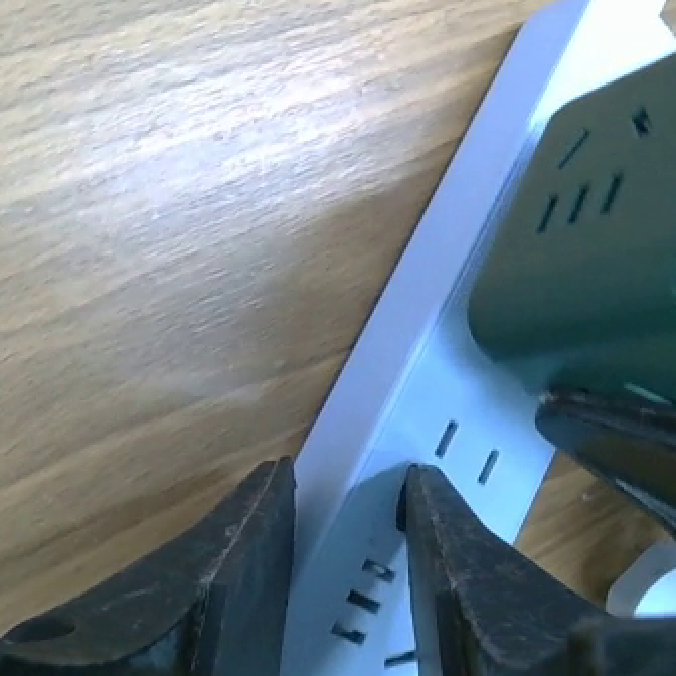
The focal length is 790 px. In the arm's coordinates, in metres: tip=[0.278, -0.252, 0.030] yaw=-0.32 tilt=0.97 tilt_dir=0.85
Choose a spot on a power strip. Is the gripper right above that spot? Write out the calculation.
Power strip: pixel (417, 399)
Where the gripper would land: (348, 477)
Gap right in the image ≈ 0.013 m
Gap up in the image ≈ 0.015 m
Image right, in the arm's axes = (cos(yaw), sin(yaw)) = (cos(-0.32), sin(-0.32)) = (0.949, -0.315)
Image up, in the arm's axes = (-sin(yaw), cos(yaw)) = (0.315, 0.949)
Move = gap right × image right + gap up × image up = 0.013 × (0.949, -0.315) + 0.015 × (0.315, 0.949) = (0.017, 0.010) m
Target = tip + move = (0.278, -0.252) + (0.017, 0.010) = (0.295, -0.242) m
Distance to move = √(0.017² + 0.010²) = 0.01972 m
Lined up (within 0.02 m)? 0.01972 < 0.02, so yes
